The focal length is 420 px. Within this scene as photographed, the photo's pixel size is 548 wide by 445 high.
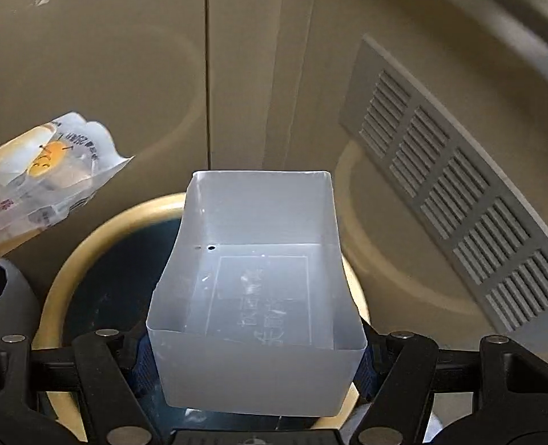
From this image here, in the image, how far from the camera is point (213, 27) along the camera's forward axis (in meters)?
0.302

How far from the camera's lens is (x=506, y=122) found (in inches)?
6.78

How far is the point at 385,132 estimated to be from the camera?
0.261 m

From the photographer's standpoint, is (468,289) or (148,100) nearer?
(468,289)

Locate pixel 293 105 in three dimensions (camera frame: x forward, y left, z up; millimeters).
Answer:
(356, -17, 100)

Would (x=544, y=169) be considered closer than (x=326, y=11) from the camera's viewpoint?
Yes

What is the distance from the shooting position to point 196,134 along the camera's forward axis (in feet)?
1.161

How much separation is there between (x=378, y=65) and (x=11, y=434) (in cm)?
25.1

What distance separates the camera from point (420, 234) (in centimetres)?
26.3

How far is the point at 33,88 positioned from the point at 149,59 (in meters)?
0.086

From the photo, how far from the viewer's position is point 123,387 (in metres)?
0.072

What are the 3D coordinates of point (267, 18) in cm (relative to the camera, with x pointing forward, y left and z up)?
(32.0, 0.4, 16.5)

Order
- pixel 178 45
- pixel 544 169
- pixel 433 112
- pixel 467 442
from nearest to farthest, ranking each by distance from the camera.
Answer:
pixel 467 442 → pixel 544 169 → pixel 433 112 → pixel 178 45

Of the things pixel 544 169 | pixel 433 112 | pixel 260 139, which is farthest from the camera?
pixel 260 139

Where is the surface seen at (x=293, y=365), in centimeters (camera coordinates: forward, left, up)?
(10.2, -0.5, -3.6)

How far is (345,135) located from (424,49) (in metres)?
0.108

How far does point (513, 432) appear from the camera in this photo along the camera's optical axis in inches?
2.11

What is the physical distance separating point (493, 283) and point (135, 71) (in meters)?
0.269

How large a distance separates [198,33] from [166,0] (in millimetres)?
39

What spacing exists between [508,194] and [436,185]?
5.3 cm

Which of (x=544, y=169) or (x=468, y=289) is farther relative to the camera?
(x=468, y=289)

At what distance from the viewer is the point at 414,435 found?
0.059m

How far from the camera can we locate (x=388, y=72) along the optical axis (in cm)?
23.5
